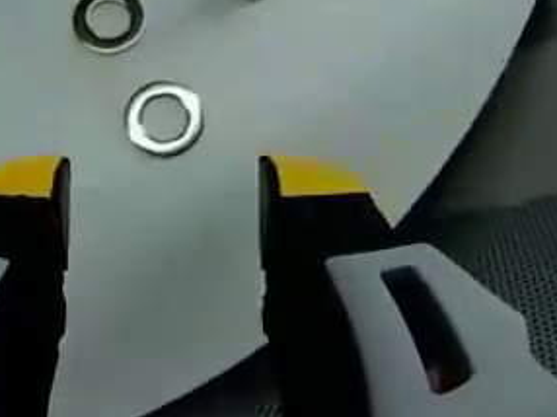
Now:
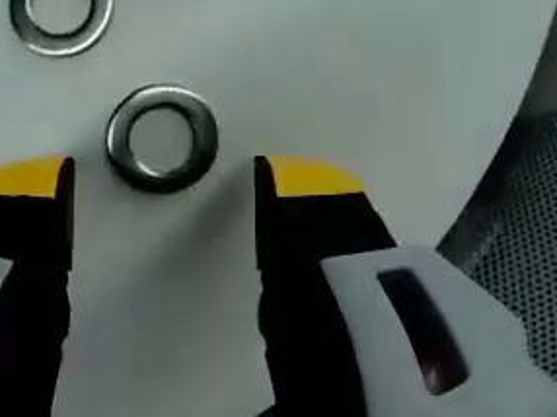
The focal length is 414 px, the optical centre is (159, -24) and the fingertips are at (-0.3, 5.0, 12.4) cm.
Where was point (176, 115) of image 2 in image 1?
[177, 104]
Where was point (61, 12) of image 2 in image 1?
[109, 25]
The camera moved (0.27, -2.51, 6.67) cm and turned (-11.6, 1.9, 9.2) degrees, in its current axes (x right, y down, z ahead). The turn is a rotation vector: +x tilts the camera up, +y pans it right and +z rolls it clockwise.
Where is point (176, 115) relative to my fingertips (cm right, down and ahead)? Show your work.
Same point in image 1: (177, 104)
Lens distortion: small
Corrected for the turn = (177, 104) rotated by (11.6, -1.9, -9.2) degrees = (176, 13)
Disparity in y = 13 - 115 = -102 px
Pixels from centre = 13 - (-24) = 37 px
Depth = (focal length * move down - pixels from centre * move ahead) / disparity = (414 * (-2.51) - 37 * 6.67) / (-102) = (-1039.14 - 246.79) / (-102) = -1285.93 / (-102) = 12.6 cm
Right of the camera: about 0.5 cm
Down from the camera: about 4.4 cm
From the fingertips = (right, down, depth) - fingertips = (0.5, 4.4, 12.6) - (-0.3, 5.0, 12.4) = (0.8, -0.6, 0.2) cm
Between the fingers? yes
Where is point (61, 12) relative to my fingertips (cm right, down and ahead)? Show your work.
Same point in image 1: (109, 25)
Lens distortion: small
Corrected for the turn = (109, 25) rotated by (11.6, -1.9, -9.2) degrees = (97, -50)
Disparity in y = -50 - 12 = -62 px
Pixels from centre = -50 - (-24) = -26 px
Depth = (focal length * move down - pixels from centre * move ahead) / disparity = (414 * (-2.51) - (-26) * 6.67) / (-62) = (-1039.14 - (-173.42)) / (-62) = -865.72 / (-62) = 14.0 cm
Right of the camera = (x - centre x) * depth / focal length = (61 - 159) * 14.0 / 414 = -3.3 cm
Down from the camera = (y - centre y) * depth / focal length = (12 - (-24)) * 14.0 / 414 = 1.2 cm
From the fingertips = (right, down, depth) - fingertips = (-3.3, 1.2, 14.0) - (-0.3, 5.0, 12.4) = (-3.0, -3.8, 1.6) cm
Between the fingers? no
